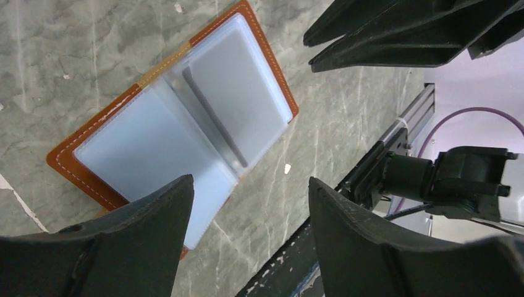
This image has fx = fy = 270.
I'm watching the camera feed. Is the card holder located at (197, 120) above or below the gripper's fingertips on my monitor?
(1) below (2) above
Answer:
2
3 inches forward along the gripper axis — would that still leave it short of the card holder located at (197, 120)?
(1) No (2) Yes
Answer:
1
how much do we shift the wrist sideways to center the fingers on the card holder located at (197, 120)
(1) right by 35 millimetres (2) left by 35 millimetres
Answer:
2
